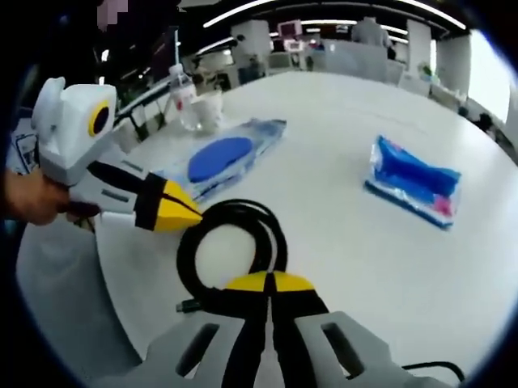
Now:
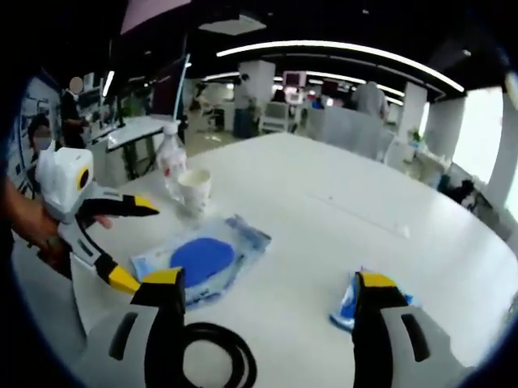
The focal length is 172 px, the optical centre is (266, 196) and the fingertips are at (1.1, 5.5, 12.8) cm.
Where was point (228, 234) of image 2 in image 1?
[244, 133]
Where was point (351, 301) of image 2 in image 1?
[380, 158]
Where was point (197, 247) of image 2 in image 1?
[215, 147]
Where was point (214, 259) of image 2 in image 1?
[231, 150]
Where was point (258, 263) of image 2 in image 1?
[277, 145]
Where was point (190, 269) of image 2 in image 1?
[208, 164]
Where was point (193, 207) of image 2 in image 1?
[209, 124]
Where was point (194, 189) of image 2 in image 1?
[206, 102]
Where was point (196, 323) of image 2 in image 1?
[215, 206]
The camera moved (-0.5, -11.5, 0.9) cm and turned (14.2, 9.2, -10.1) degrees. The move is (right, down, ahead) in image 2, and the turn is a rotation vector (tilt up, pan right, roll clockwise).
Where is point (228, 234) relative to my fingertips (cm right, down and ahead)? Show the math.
Same point in image 1: (244, 133)
Lens distortion: too large to triangulate
Depth ≈ 28.7 cm
Right of the camera ≈ -6.6 cm
Down from the camera ≈ 6.6 cm
From the fingertips = (right, down, depth) - fingertips = (-6.6, 6.6, 28.7) - (1.1, 5.5, 12.8) = (-7.7, 1.1, 15.9) cm
Between the fingers? no
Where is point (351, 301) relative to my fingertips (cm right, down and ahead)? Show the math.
Same point in image 1: (380, 158)
Lens distortion: too large to triangulate
Depth ≈ 18.2 cm
Right of the camera ≈ 11.6 cm
Down from the camera ≈ 14.4 cm
From the fingertips = (right, down, depth) - fingertips = (11.6, 14.4, 18.2) - (1.1, 5.5, 12.8) = (10.5, 8.9, 5.4) cm
Between the fingers? no
